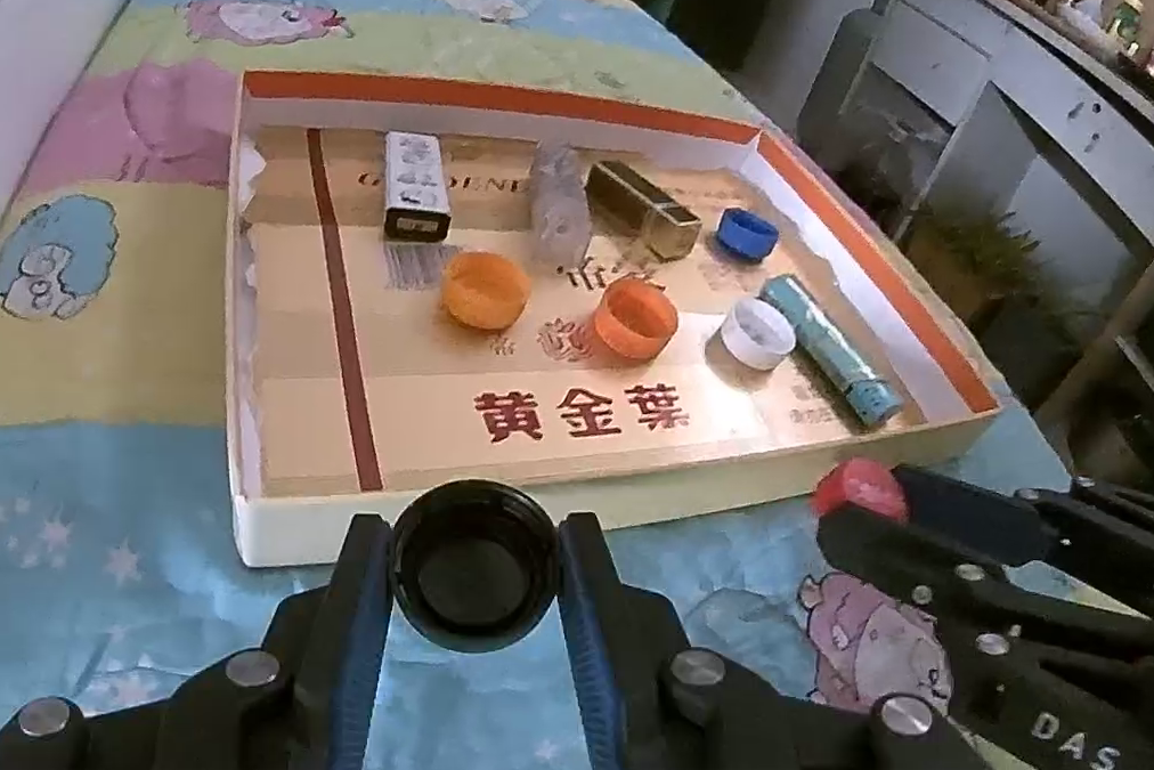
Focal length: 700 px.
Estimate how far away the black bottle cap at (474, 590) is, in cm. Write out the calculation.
Actual size ≈ 3.1 cm
Opposite edges: (474, 481), (474, 654)
Size in pixels = 654 − 481 = 173 px
Depth = focal length × actual size / size in pixels = 700 × 3.1 / 173 = 12.5 cm
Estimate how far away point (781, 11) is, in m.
2.156
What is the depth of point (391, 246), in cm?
26.1
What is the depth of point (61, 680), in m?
0.131
